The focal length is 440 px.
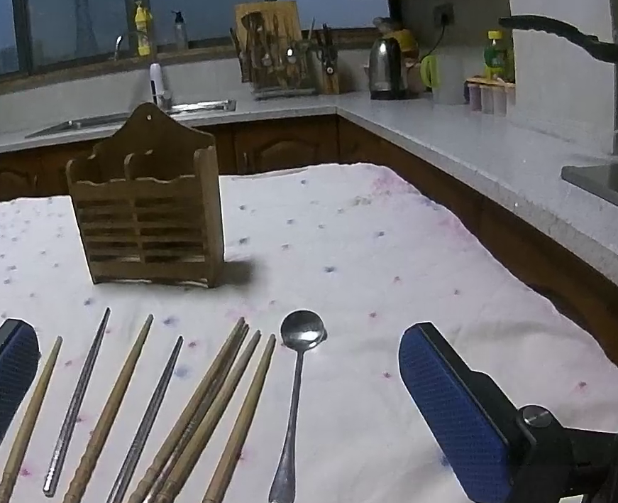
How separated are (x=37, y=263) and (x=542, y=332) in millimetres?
559

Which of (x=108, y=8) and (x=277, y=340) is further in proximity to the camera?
(x=108, y=8)

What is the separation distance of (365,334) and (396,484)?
14.7 centimetres

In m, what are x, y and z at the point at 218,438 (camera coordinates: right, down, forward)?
(-0.051, 0.119, 0.253)

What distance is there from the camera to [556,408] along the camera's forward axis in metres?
0.252

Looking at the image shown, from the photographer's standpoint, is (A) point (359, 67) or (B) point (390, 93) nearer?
(B) point (390, 93)

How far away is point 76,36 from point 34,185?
0.973 m

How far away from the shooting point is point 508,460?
0.066m

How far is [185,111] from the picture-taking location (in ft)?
5.448

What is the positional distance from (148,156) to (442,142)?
1.812ft

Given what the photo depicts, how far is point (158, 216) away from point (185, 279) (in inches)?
2.89

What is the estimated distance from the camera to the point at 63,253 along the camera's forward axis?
50.1cm

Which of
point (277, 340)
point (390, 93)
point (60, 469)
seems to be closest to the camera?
point (60, 469)

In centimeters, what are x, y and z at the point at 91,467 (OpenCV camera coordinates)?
(-12.2, 13.7, 21.8)

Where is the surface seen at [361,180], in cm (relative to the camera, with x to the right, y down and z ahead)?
(8.8, -11.3, 70.8)

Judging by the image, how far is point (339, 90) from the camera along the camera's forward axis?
1.912 m

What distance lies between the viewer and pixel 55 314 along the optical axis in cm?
37.3

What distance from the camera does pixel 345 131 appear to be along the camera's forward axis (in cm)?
138.8

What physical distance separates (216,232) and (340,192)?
276 millimetres

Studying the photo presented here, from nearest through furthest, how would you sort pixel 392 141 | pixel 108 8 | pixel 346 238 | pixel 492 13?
pixel 346 238 < pixel 392 141 < pixel 492 13 < pixel 108 8

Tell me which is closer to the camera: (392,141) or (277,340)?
(277,340)

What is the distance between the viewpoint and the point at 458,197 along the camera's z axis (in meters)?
0.667

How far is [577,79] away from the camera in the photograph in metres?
0.714
